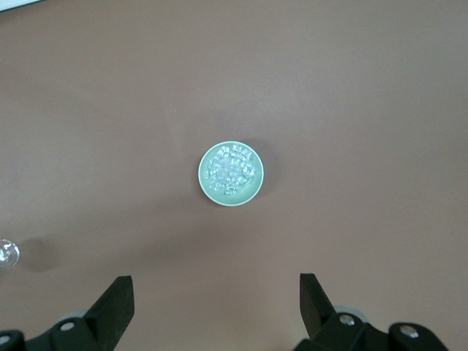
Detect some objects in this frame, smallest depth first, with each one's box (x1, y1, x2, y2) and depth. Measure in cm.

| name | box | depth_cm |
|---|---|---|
| mint green bowl | [198, 141, 264, 206] | 60.1 |
| clear glass | [0, 239, 20, 268] | 65.5 |

